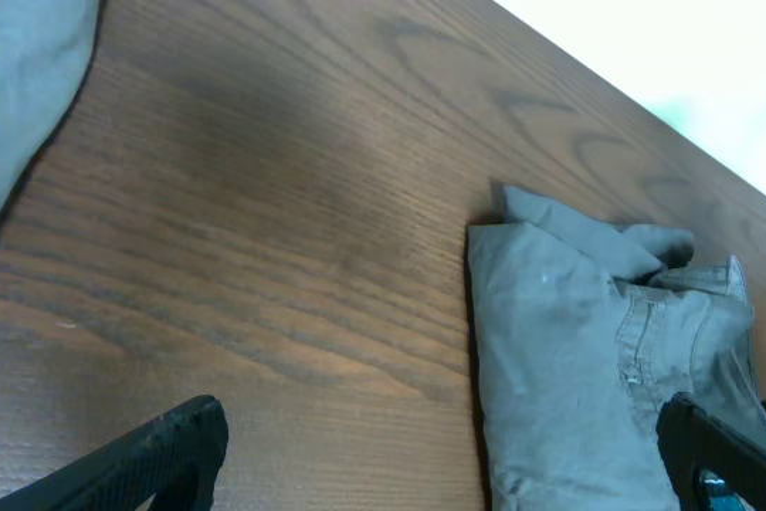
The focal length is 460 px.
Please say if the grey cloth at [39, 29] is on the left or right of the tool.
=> Left
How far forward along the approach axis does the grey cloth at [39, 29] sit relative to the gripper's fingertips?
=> About 15.4 cm
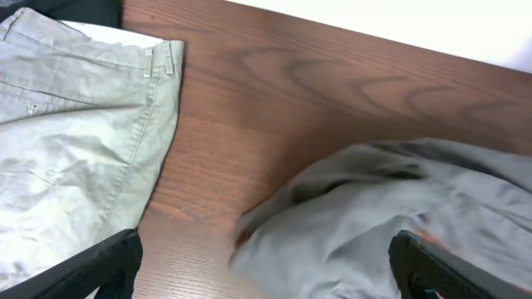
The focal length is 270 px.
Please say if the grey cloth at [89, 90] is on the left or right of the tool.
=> Left
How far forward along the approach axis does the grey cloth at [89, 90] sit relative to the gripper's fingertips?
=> About 28.2 cm
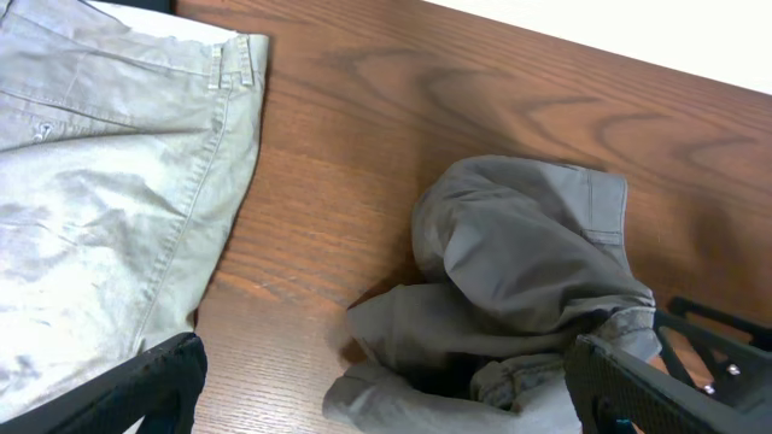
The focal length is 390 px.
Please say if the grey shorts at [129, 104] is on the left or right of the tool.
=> Left
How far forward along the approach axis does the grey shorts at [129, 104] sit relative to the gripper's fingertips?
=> About 28.6 cm
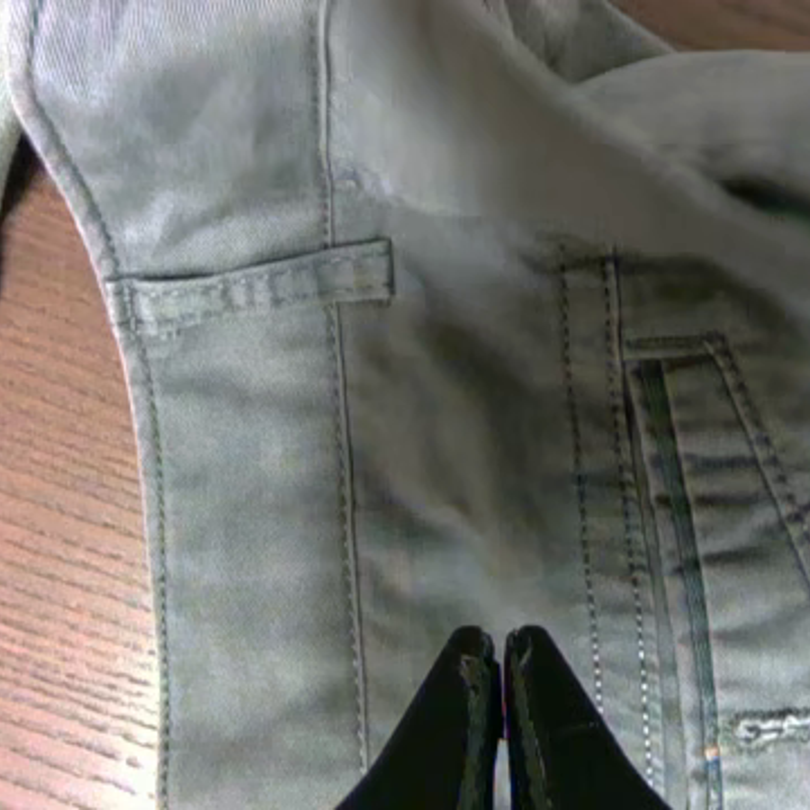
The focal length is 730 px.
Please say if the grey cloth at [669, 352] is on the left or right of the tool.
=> Right
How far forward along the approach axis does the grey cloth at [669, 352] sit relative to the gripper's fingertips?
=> About 5.4 cm
